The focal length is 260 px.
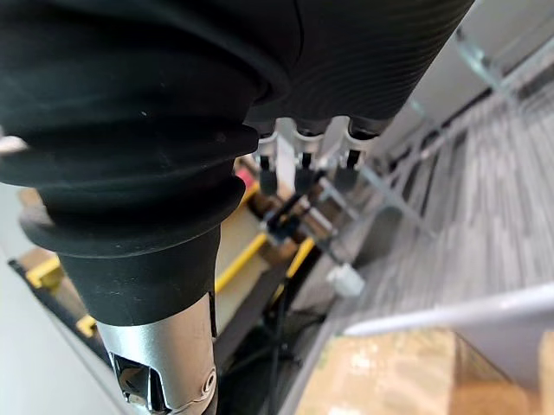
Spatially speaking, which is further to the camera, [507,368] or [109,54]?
[507,368]

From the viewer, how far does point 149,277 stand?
64 mm

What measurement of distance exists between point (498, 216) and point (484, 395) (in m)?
1.12

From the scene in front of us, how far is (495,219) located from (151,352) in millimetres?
1283

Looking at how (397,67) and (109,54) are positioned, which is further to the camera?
(397,67)

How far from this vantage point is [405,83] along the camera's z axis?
7.1 cm

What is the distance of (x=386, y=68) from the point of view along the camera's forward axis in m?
0.07

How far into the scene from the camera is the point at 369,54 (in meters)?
0.06

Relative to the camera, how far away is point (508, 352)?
0.18 meters

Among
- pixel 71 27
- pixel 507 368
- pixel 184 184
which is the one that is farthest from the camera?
pixel 507 368

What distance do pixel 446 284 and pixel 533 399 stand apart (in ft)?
3.05

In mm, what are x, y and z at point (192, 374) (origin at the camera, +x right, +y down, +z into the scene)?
(-26, 50, 85)

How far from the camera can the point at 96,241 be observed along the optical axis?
0.05m

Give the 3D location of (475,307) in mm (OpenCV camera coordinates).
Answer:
(154, 66, 200)

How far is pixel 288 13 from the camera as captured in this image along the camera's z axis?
0.05 meters

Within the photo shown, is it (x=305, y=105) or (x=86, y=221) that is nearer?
(x=86, y=221)

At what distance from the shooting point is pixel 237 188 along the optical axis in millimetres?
72

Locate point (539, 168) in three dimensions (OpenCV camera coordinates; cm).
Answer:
(104.3, -20.4, 101.7)

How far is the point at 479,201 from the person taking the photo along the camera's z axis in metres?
1.16

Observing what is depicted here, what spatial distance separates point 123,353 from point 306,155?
11.7cm

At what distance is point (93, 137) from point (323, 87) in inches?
2.21

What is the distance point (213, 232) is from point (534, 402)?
0.746ft

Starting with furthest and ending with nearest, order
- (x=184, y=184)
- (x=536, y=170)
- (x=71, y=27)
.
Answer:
(x=536, y=170), (x=184, y=184), (x=71, y=27)
